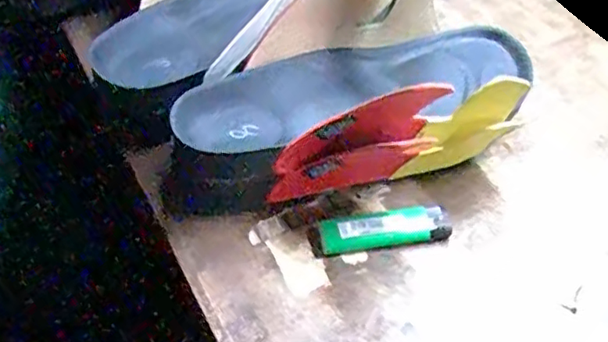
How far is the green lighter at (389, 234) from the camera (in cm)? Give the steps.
Edges: (309, 240), (449, 220)
Real span: about 8.7 cm
Span in the image = sqrt((449 - 309)^2 + (240 - 220)^2) = 141 px
Focal length: about 620 px
Depth = focal length * real span / span in the image = 620 * 8.7 / 141 = 38.3 cm
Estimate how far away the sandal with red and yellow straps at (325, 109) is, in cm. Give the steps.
Edges: (174, 160), (531, 72)
Real span: about 24.2 cm
Span in the image = sqrt((531 - 174)^2 + (160 - 72)^2) = 368 px
Depth = focal length * real span / span in the image = 620 * 24.2 / 368 = 40.8 cm
